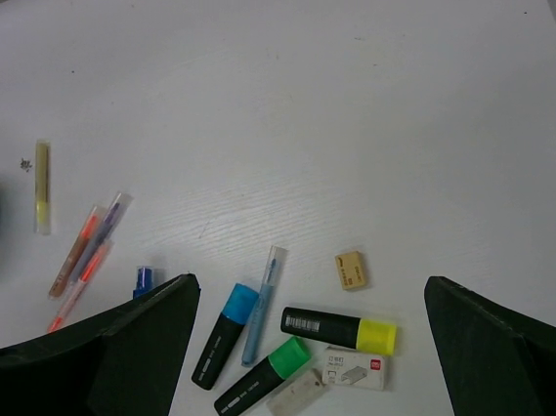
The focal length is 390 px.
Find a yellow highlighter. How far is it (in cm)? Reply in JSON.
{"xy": [42, 153], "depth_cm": 47.7}
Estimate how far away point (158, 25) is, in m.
0.465
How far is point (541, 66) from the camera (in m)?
0.350
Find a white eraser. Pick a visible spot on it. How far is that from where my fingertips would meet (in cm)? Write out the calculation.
Where the fingertips would meet: at (309, 283), depth ≈ 14.9 cm
White eraser: at (346, 367), depth ≈ 33.3 cm
Forward = object depth − fingertip depth = 33.3 − 14.9 = 18.4 cm
Right of the fingertips ≈ 3.2 cm
Down from the fingertips ≈ 9.9 cm
Distance = √(forward² + right² + down²) = √(18.4² + 3.2² + 9.9²) = 21.1 cm
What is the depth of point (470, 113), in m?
0.358
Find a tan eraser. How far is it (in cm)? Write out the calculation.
Pixel: (350, 268)
Edge pixels: (347, 253), (355, 288)
Span in the image = √((355 − 347)² + (288 − 253)²) = 36 px
Actual span ≈ 3.3 cm
Distance = focal length × actual span ÷ span in the image = 390 × 3.3 ÷ 36 = 35.8 cm
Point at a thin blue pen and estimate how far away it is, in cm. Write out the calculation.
Pixel: (277, 258)
Edge pixels: (245, 366), (279, 248)
Span in the image = √((279 − 245)² + (366 − 248)²) = 123 px
Actual span ≈ 11.7 cm
Distance = focal length × actual span ÷ span in the image = 390 × 11.7 ÷ 123 = 37.1 cm
